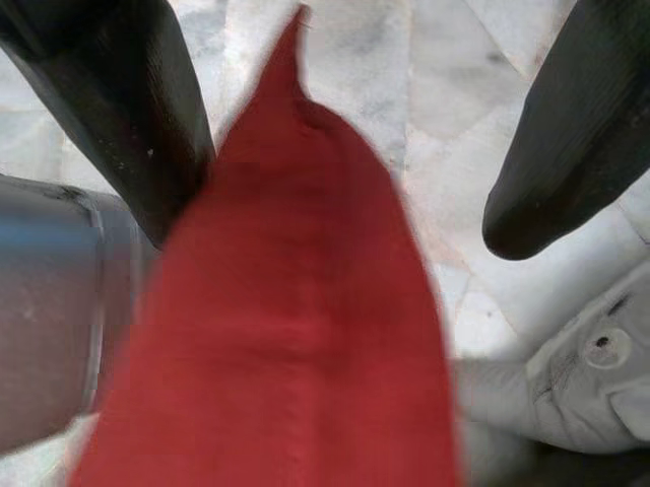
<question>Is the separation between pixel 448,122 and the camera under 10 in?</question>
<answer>Nope</answer>
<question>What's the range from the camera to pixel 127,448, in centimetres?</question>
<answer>Around 6.1 cm</answer>
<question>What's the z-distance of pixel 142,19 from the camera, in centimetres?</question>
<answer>Around 5.5 cm</answer>
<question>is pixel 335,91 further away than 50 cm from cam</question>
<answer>Yep</answer>
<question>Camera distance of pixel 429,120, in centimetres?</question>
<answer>Around 66.5 cm</answer>
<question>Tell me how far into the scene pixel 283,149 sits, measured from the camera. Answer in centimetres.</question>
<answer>Around 8.1 cm</answer>
